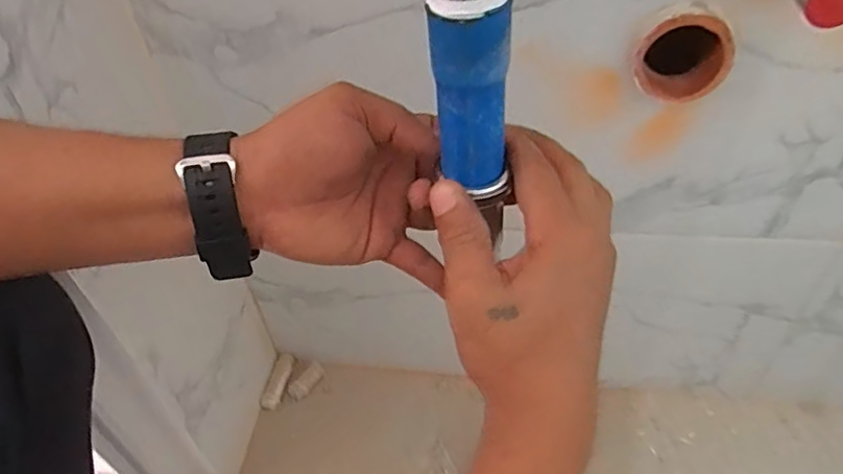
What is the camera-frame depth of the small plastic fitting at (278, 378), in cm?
75.8
